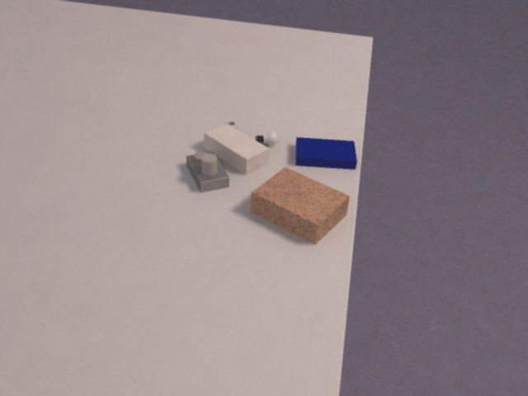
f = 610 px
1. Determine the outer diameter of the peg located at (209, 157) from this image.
About 21 millimetres
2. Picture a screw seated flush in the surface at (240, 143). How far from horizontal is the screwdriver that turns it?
About 90°
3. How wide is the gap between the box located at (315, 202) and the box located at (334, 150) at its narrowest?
About 54 millimetres
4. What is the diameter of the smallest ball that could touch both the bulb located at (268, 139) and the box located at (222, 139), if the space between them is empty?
About 18 millimetres
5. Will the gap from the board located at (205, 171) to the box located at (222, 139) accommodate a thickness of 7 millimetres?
Yes
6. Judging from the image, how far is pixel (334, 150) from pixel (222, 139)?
About 168 millimetres
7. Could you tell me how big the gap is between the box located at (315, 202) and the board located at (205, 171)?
About 56 millimetres
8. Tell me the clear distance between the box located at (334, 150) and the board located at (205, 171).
About 111 millimetres
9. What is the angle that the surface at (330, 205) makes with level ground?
About 0°
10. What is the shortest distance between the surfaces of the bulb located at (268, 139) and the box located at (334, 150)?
About 28 millimetres
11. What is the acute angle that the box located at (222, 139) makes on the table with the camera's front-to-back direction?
About 47°
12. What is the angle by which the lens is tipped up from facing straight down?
About 53°
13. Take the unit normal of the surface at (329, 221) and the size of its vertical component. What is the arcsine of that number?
About 1°
